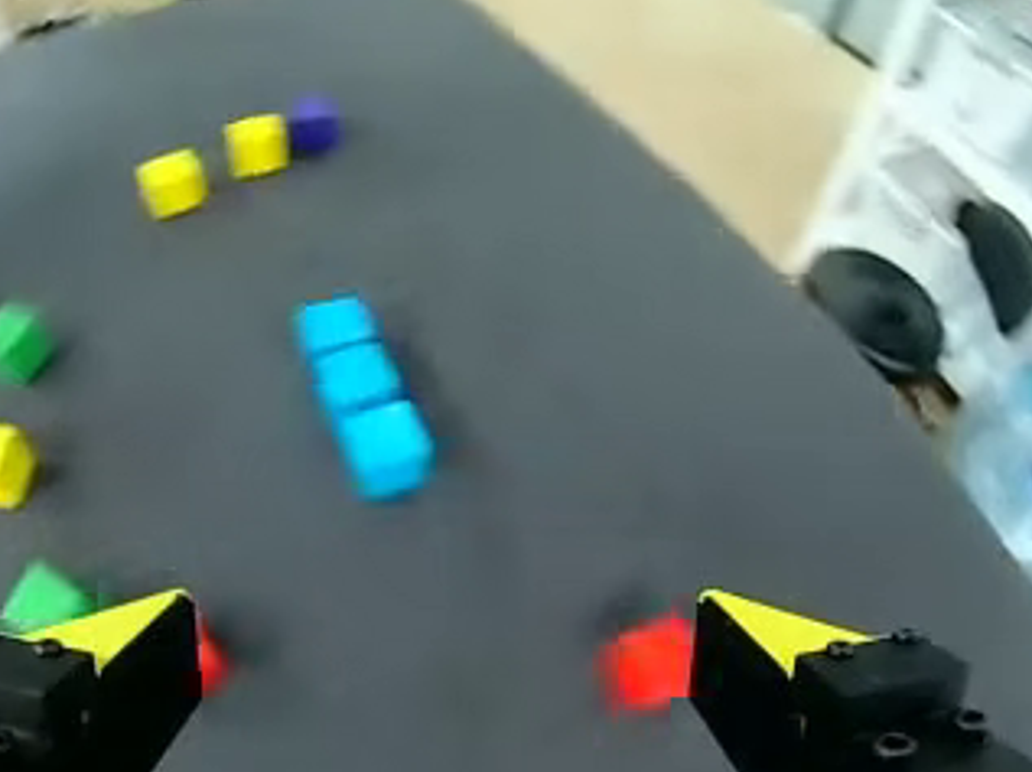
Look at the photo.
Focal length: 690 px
In a swap of the green cube at (11, 343) and the blue cube at (389, 447), is the green cube at (11, 343)'s trip across the image toward the right or left?
A. right
B. left
A.
The gripper is over the blue cube at (389, 447) and must go to the green cube at (11, 343). Which way across the image should it move, right or left?
A. left
B. right
A.
